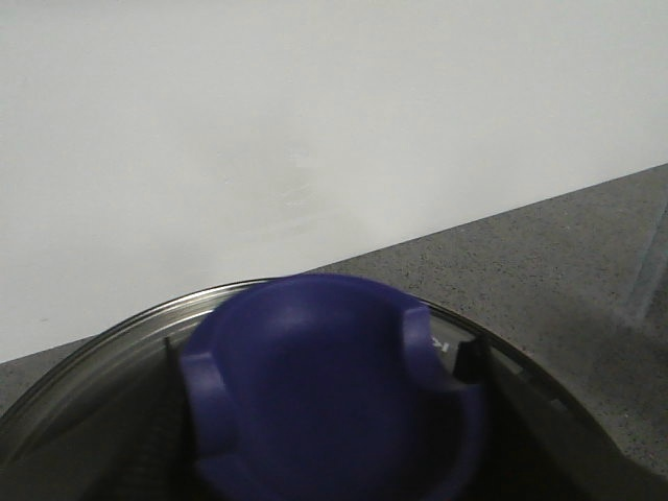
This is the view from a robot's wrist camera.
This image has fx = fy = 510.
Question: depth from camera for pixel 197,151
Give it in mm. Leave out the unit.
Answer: 346

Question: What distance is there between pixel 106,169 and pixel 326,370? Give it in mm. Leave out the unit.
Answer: 263

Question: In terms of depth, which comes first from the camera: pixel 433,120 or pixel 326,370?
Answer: pixel 326,370

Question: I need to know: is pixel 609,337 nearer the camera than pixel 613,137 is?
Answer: yes

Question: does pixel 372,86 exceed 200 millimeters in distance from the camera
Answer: yes

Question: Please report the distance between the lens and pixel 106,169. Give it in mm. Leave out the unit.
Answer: 324

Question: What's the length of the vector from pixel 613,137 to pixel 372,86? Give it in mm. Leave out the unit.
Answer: 323

